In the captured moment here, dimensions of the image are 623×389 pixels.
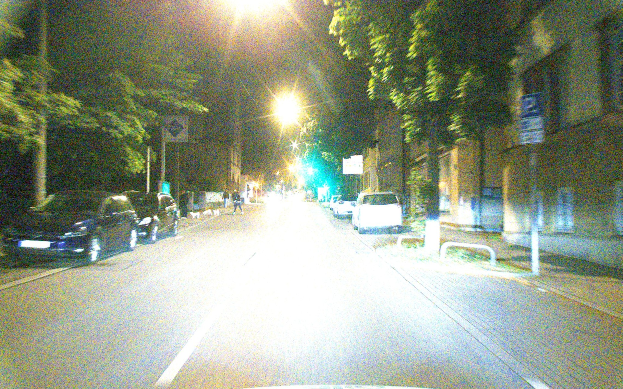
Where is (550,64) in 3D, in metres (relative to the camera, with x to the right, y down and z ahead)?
(5.85, -3.02, 13.09)

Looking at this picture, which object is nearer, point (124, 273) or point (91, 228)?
point (124, 273)

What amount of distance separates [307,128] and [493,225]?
20849 millimetres

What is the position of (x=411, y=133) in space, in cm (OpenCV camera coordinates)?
(240, -138, 1316)

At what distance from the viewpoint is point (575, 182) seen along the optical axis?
11.9 m

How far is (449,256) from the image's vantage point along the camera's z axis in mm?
11453

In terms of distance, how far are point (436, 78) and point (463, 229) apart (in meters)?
11.1

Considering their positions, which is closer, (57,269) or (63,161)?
(57,269)

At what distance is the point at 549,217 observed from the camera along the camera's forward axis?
13138 mm

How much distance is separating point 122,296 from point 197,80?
46.4 feet

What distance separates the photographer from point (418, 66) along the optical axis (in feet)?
41.0

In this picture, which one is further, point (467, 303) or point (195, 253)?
point (195, 253)

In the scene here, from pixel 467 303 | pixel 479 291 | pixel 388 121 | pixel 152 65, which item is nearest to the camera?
pixel 467 303

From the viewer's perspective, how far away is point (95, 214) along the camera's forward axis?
38.2 feet

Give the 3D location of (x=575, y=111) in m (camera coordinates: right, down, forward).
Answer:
(5.90, -1.73, 11.96)

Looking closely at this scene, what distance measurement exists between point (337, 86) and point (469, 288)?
3118cm

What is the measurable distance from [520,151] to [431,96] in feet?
15.9

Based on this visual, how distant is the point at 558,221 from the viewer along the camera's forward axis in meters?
12.9

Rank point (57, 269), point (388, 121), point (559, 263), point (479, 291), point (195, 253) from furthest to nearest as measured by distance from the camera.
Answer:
1. point (388, 121)
2. point (195, 253)
3. point (559, 263)
4. point (57, 269)
5. point (479, 291)

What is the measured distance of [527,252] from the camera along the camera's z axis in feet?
42.2

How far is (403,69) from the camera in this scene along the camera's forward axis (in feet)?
42.1

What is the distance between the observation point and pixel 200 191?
45722mm

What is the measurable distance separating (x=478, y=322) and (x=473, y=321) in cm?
11
